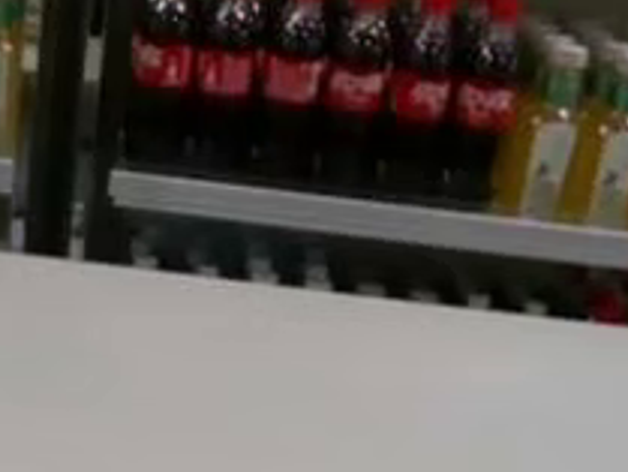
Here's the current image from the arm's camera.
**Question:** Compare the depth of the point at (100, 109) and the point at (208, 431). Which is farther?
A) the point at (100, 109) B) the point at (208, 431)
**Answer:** A

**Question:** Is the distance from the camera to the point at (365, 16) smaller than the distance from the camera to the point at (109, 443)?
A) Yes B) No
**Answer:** B

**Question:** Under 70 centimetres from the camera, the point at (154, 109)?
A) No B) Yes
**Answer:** A

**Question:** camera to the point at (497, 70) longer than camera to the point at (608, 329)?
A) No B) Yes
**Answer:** B

